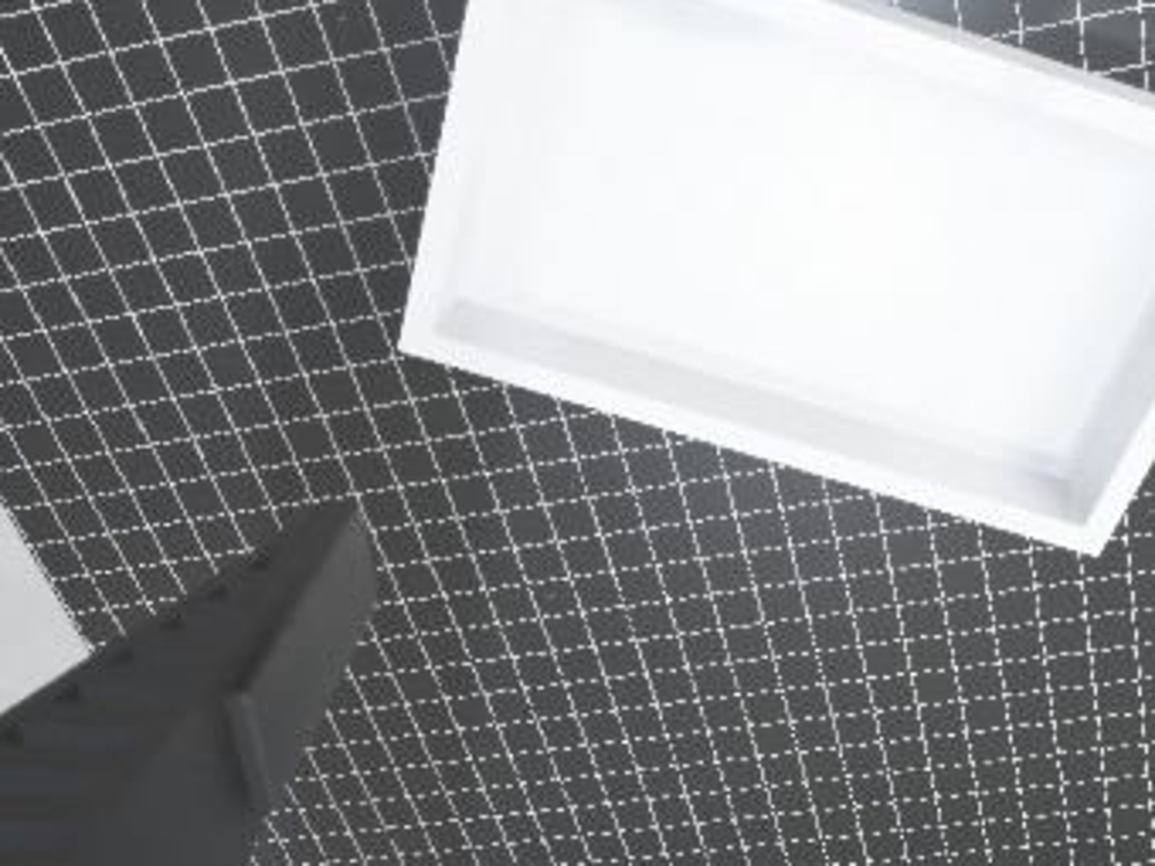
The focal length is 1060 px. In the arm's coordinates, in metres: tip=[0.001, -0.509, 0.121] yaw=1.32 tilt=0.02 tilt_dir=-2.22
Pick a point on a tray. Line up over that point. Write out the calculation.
Tray: at (830, 225)
Where the gripper would land: (777, 219)
Error right in the picture ≈ 0.013 m
Error up in the picture ≈ -0.001 m
Picture right, in the arm's axes = (cos(yaw), sin(yaw)) = (cos(1.32), sin(1.32)) = (0.248, 0.969)
Picture up, in the arm's axes = (-sin(yaw), cos(yaw)) = (-0.969, 0.248)
Move = error right * picture right + error up * picture up = 0.013 * (0.248, 0.969) + (-0.001) * (-0.969, 0.248) = (0.004, 0.012) m
Goal = tip + move = (0.001, -0.509) + (0.004, 0.012) = (0.005, -0.497) m
Distance to move = sqrt(0.004^2 + 0.012^2) = 0.013 m
Lined up to begin with (within 0.02 m)? 0.013 < 0.02, so yes
